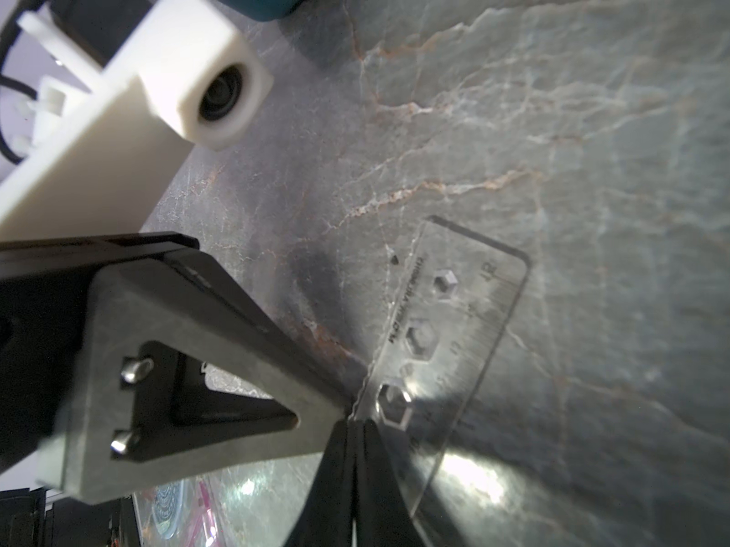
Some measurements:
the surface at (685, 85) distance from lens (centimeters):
6
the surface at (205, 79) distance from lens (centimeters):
7
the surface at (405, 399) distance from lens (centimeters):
10
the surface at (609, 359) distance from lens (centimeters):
6
